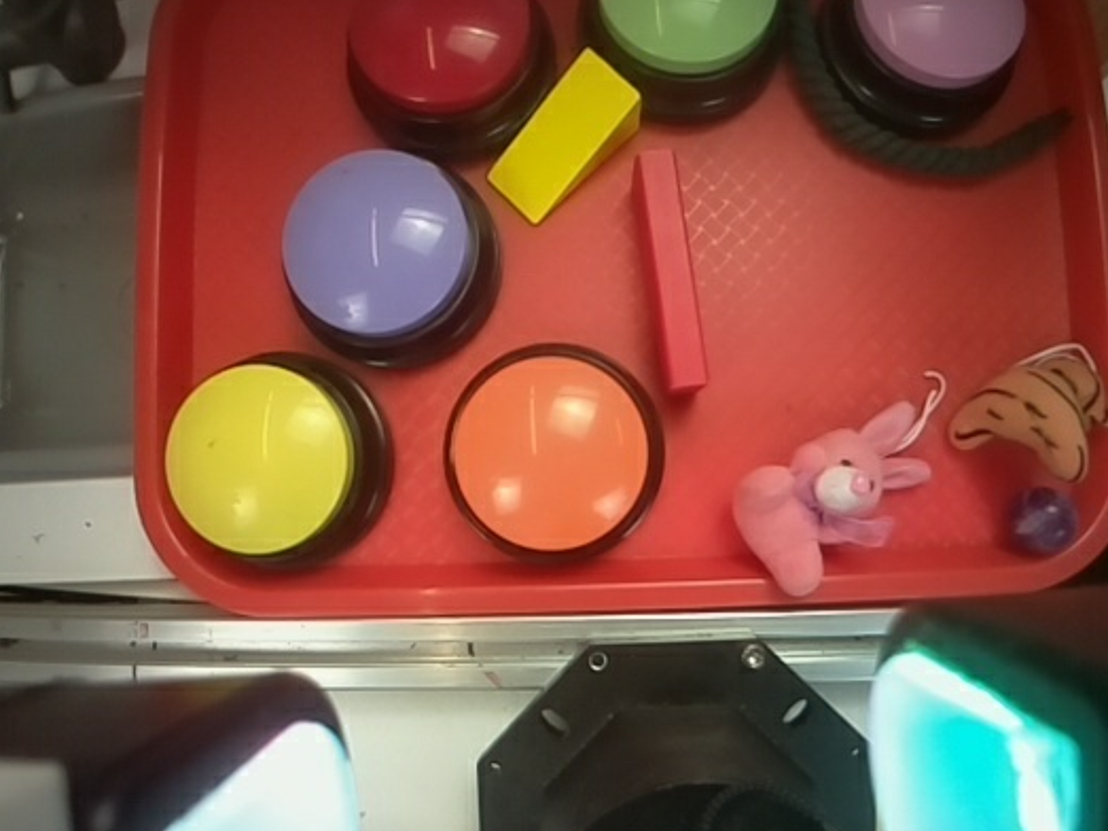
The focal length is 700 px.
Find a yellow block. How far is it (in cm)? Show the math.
Position in the image: (585, 115)
Edge pixels: (509, 199), (620, 79)
Size in the image = √((620 − 509)² + (199 − 79)²) = 163 px
Physical size ≈ 6.5 cm
Depth = focal length × physical size / size in the image = 700 × 6.5 / 163 = 27.9 cm
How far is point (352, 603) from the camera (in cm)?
27.1
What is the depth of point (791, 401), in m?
0.285
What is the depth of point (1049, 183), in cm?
29.1
